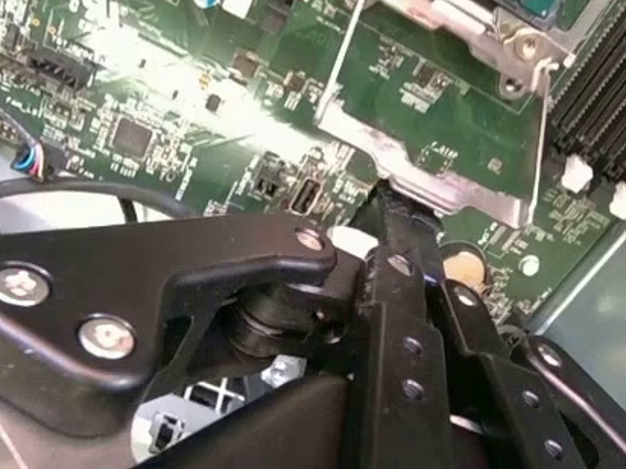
Length of the straight line joining pixel column 240, row 270 and pixel column 461, row 287?
[1] 3.3 cm [2] 5.8 cm
2
Length of the straight line joining pixel column 534, row 137 and pixel column 376, row 204?
[1] 11.6 cm [2] 7.2 cm [3] 2.8 cm [4] 4.5 cm
2
Length of the straight line joining pixel column 99, row 360 and pixel column 617, row 266?
[1] 140.1 cm [2] 37.0 cm [3] 19.0 cm [4] 72.0 cm
3
Is pixel column 240, row 270 more distant from the camera than 7.2 cm?
[1] No [2] Yes
2
Does the camera see pixel column 376, row 204 at a greater distance than pixel column 534, row 137?
[1] Yes [2] No
2
Tell me how far into the scene pixel column 617, row 266 sits, measured from the camera.
[1] 11.6 cm [2] 20.5 cm
2
